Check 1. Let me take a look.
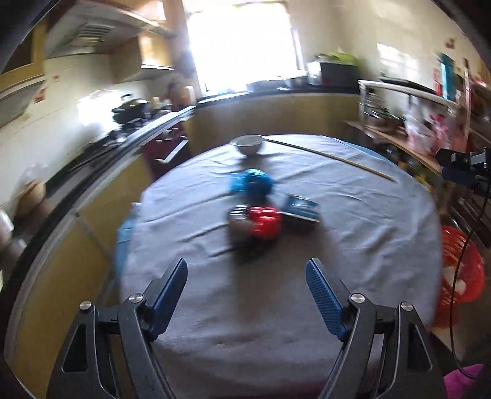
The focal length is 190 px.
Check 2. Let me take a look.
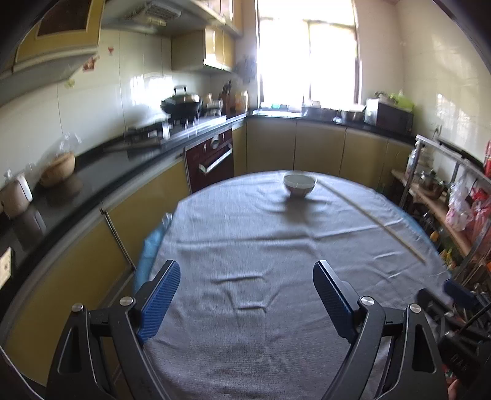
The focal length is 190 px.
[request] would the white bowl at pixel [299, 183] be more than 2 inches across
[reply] Yep
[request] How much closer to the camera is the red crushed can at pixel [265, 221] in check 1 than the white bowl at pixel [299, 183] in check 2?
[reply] 12.8 inches
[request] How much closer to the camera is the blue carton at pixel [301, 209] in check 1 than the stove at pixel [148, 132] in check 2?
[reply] 17.9 inches
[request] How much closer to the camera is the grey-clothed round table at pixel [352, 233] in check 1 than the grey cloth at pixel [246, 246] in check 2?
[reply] 5.2 inches
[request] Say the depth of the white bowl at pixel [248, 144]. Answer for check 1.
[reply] 26.4 inches
